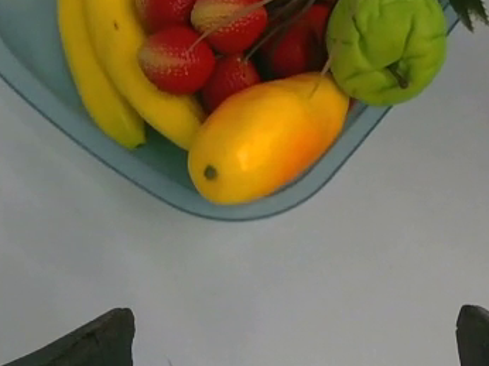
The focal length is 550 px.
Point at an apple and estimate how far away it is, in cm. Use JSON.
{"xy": [385, 38], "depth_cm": 30.3}
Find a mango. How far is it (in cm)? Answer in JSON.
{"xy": [269, 137], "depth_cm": 30.0}
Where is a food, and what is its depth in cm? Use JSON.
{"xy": [255, 41], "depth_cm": 34.2}
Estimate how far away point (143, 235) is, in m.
0.377
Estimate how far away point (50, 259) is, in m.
0.363
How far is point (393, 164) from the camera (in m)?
0.421
